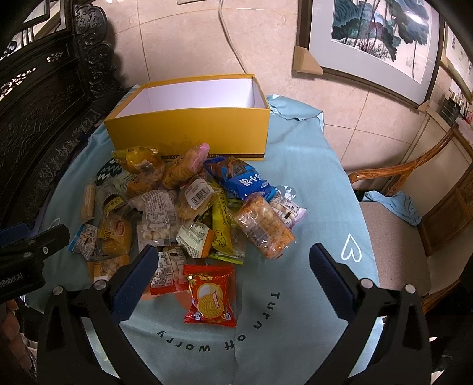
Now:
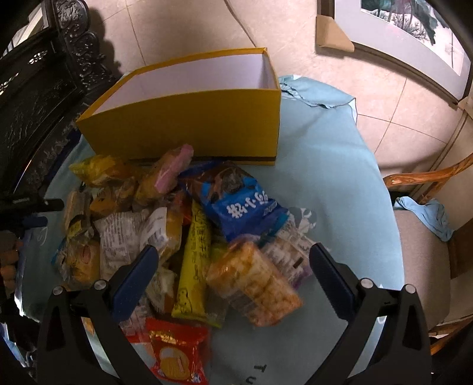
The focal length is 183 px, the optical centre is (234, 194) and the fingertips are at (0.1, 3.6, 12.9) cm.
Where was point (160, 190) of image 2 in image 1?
[194, 170]
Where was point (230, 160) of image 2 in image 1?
[232, 156]
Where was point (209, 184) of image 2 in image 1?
[226, 167]
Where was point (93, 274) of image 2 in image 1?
[126, 244]
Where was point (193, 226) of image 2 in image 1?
[217, 194]
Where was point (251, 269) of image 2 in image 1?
[262, 209]
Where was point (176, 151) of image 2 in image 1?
[196, 148]
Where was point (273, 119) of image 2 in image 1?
[263, 129]
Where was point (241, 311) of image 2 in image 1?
[257, 242]
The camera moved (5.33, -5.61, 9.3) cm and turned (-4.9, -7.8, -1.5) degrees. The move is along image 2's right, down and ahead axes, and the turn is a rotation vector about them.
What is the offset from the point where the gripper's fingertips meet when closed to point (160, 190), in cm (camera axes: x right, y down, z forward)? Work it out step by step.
In image 1: (194, 170)
Lens distortion: small
With the camera's turn undone = (194, 170) rotated by (4.9, 7.8, 1.5) degrees = (220, 154)
Shift in x = 220 - 160 = 60 px
Pixels from centre = 220 - 234 = -14 px
Depth = (focal length * move right - pixels from centre * move ahead) / shift = (183 * 5.33 - (-14) * 9.3) / 60 = (975.39 - (-130.2)) / 60 = 1105.59 / 60 = 18.4 cm
Right of the camera ~ -7.9 cm
Down from the camera ~ -0.4 cm
From the fingertips = (right, down, depth) - fingertips = (-7.9, -0.4, 18.4) - (0.1, 3.6, 12.9) = (-8.0, -4.0, 5.5) cm
Would closing now pinch that exact spot? no
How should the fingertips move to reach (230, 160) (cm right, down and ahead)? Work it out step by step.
In image 1: (232, 156)
Lens distortion: small
With the camera's turn undone = (232, 156) rotated by (4.9, 7.8, 1.5) degrees = (259, 139)
Shift in x = 259 - 230 = 29 px
Pixels from centre = 259 - 234 = 25 px
Depth = (focal length * move right - pixels from centre * move ahead) / shift = (183 * 5.33 - 25 * 9.3) / 29 = (975.39 - 232.5) / 29 = 742.89 / 29 = 25.6 cm
Right of the camera = (x - centre x) * depth / focal length = (230 - 234) * 25.6 / 183 = -0.6 cm
Down from the camera = (y - centre y) * depth / focal length = (160 - 194) * 25.6 / 183 = -4.8 cm
From the fingertips = (right, down, depth) - fingertips = (-0.6, -4.8, 25.6) - (0.1, 3.6, 12.9) = (-0.7, -8.4, 12.7) cm
Would closing now pinch that exact spot? no
